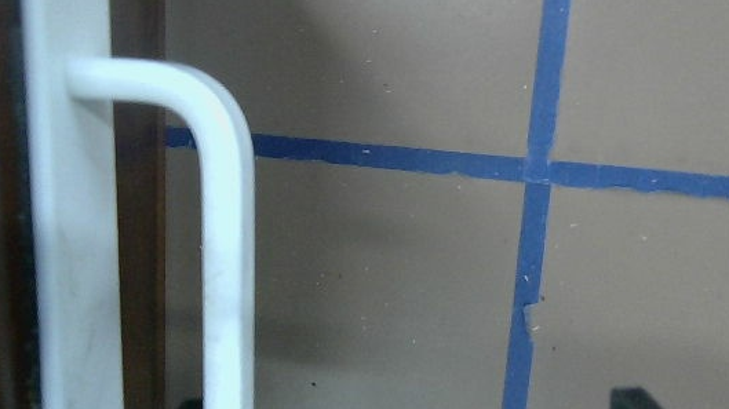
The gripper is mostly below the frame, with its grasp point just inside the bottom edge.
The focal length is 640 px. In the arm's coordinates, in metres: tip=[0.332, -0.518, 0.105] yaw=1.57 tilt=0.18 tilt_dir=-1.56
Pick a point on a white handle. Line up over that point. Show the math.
White handle: pixel (75, 80)
Going straight down, the gripper lands at: (440, 285)
Gap right in the picture ≈ -0.067 m
Gap up in the picture ≈ 0.082 m
Picture right, in the arm's axes = (cos(yaw), sin(yaw)) = (cos(1.57), sin(1.57)) = (0.001, 1.000)
Picture up, in the arm's axes = (-sin(yaw), cos(yaw)) = (-1.000, 0.001)
Move = gap right × picture right + gap up × picture up = -0.067 × (0.001, 1.000) + 0.082 × (-1.000, 0.001) = (-0.082, -0.067) m
New position = tip + move = (0.332, -0.518) + (-0.082, -0.067) = (0.250, -0.585) m
Distance to move = √((-0.082)² + (-0.067)²) = 0.106 m
Lined up before moving (within 0.02 m)? 0.106 ≥ 0.02, so no
